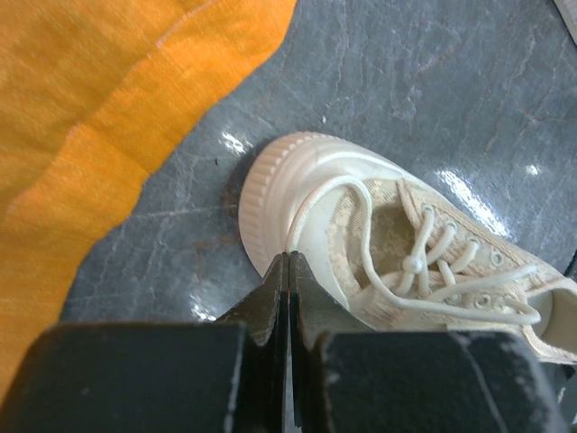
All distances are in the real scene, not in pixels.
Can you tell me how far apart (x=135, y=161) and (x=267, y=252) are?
74 mm

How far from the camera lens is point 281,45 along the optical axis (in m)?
0.197

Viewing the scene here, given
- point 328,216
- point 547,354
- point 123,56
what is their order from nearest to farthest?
point 123,56 < point 328,216 < point 547,354

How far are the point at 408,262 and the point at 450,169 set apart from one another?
0.117 meters

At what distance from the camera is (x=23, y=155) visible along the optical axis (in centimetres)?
11.5

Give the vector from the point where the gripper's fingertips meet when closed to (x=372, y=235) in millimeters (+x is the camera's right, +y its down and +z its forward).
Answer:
(46, -9, 47)

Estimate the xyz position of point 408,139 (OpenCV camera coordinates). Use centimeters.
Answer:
(7.9, -5.4, 24.2)

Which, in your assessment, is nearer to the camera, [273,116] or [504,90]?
[273,116]

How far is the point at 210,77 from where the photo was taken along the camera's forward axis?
0.558 feet

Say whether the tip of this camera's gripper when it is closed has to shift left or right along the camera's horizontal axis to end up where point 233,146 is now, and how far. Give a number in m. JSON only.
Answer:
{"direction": "left", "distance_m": 0.031}

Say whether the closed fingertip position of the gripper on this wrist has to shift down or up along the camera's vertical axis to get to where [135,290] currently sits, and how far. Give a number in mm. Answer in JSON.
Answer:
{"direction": "down", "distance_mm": 19}

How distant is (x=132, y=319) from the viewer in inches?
7.08

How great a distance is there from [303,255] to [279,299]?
50mm

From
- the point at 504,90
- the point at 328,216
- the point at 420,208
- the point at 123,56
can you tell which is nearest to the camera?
the point at 123,56

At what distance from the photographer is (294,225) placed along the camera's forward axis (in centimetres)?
15.0

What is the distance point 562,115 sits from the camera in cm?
31.1

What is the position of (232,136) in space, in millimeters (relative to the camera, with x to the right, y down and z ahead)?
(-33, -44, 191)

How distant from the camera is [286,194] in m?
0.159

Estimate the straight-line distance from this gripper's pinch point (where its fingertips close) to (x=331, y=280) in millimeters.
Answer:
29

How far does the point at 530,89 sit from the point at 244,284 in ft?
0.922

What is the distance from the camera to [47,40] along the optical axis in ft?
0.335

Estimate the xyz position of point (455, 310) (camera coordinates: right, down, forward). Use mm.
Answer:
(81, 46, 175)

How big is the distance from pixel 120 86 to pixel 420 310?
0.167 metres

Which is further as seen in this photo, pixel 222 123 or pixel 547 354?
pixel 547 354

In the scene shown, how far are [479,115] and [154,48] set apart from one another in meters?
0.235

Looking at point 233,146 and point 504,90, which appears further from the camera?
point 504,90

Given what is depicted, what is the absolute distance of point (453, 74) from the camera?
0.828 ft
